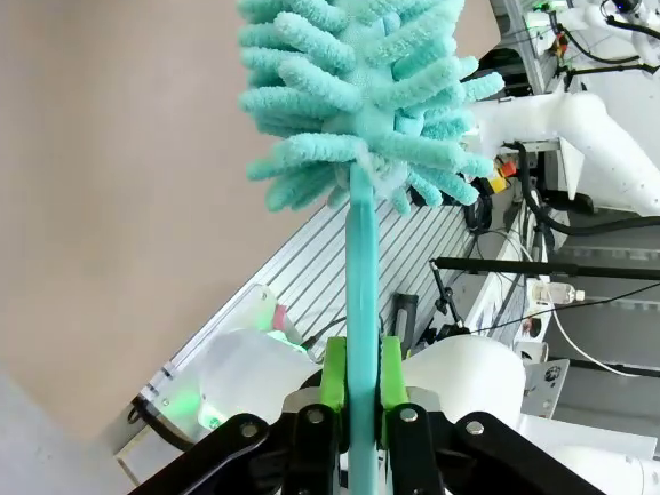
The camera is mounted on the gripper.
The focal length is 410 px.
- how far away is the surface at <36, 229> from the camera in this shot
- Approx. 27.7 cm.
- Is the teal fluffy duster at <360, 81> in excess of 6 cm from the lens?
- Yes.
- The surface at <217, 402> — depth?
- Approx. 53.4 cm.
- Is the camera closer to the surface at <355, 176> than to the surface at <69, 151>?
- Yes.
- Is the surface at <190, 356> more than 26 cm from where the picture was taken?
- Yes.
- Looking at this photo, what's the depth of the surface at <158, 205>?
- Approx. 35.8 cm.
- What is the distance between the camera and the surface at <344, 74>?
- Approx. 11.3 cm.
- How far from the teal fluffy duster at <360, 81> is the surface at <355, 176>?
- Approx. 2.8 cm.
